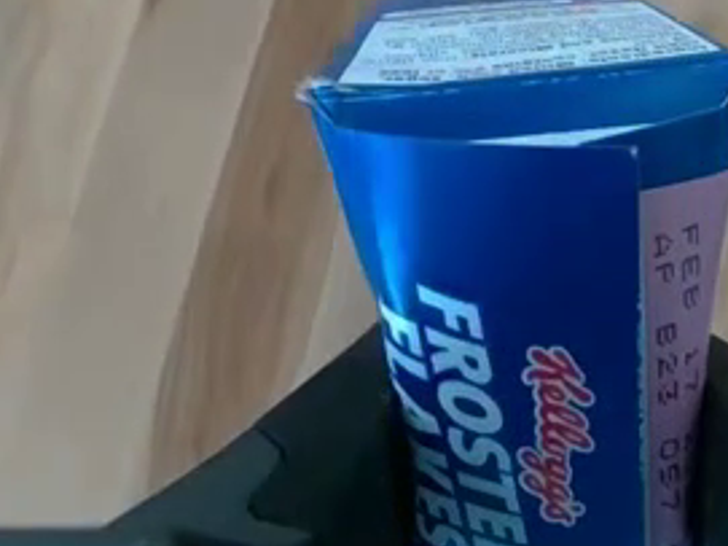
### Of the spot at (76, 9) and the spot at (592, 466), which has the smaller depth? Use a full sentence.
Looking at the spot at (76, 9) and the spot at (592, 466), what sits nearer the lens is the spot at (592, 466).

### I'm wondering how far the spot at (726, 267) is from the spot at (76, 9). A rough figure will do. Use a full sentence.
Taking depth into account, the spot at (76, 9) and the spot at (726, 267) are 25 cm apart.

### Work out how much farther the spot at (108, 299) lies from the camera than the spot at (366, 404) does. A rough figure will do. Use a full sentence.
Behind the spot at (366, 404), at a greater camera distance, sits the spot at (108, 299), by 22 cm.

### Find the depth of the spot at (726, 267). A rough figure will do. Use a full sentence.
The estimated depth of the spot at (726, 267) from the camera is 29 cm.

